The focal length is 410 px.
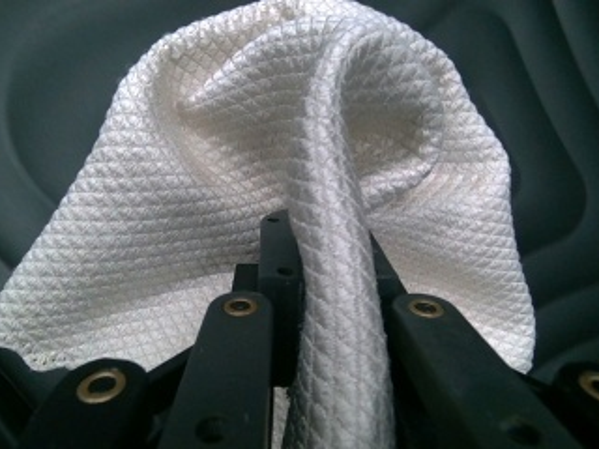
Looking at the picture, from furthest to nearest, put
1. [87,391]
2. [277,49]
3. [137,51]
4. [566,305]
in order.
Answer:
[566,305], [137,51], [277,49], [87,391]

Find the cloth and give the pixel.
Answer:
(281, 176)

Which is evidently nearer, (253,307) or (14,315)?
(253,307)

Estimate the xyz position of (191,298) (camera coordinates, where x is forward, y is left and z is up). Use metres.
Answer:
(0.160, 0.043, -0.030)

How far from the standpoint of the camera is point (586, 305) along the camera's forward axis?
0.265 m

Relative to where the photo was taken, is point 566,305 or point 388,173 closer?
point 388,173

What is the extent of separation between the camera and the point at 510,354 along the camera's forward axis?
17.4cm

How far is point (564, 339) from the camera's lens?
0.259m

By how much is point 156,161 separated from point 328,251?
2.95 inches

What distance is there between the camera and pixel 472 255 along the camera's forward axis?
0.167 metres

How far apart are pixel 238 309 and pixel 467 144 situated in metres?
0.133

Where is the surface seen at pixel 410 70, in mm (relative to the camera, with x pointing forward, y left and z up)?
(128, -34, 48)

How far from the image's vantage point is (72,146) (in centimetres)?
21.9

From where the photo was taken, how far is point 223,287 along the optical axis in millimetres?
163

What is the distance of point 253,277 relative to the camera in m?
0.094

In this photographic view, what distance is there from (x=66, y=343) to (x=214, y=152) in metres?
0.089

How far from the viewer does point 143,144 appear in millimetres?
128

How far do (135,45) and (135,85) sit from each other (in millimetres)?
113
